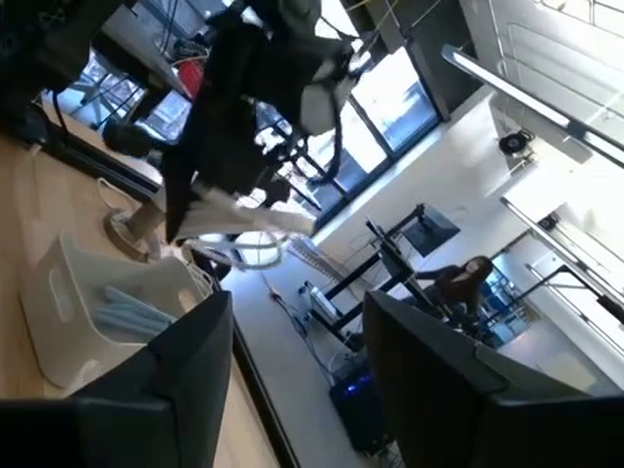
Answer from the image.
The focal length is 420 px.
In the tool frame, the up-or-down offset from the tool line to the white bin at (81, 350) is 16 cm down.
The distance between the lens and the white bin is 36 cm.
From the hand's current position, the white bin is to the left.
